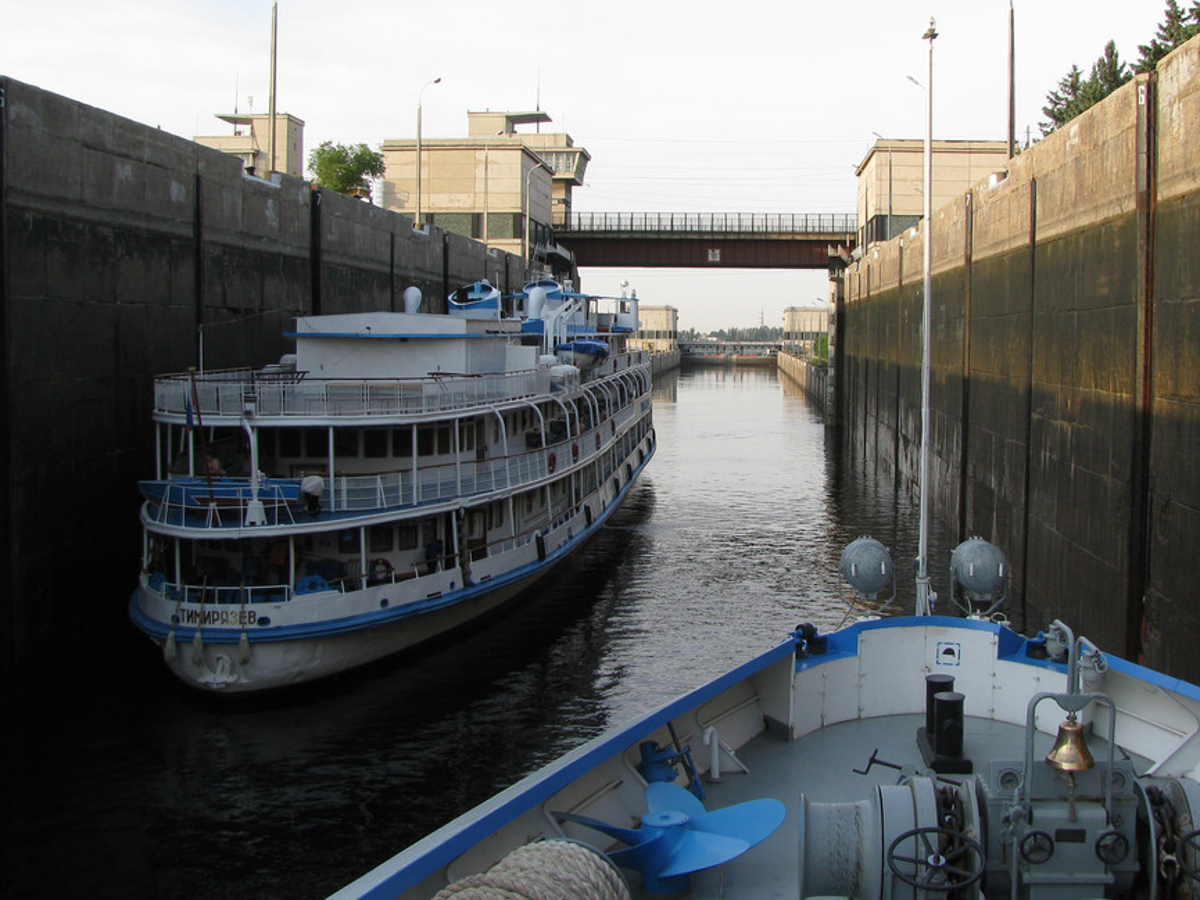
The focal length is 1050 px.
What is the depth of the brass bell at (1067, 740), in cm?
595.7
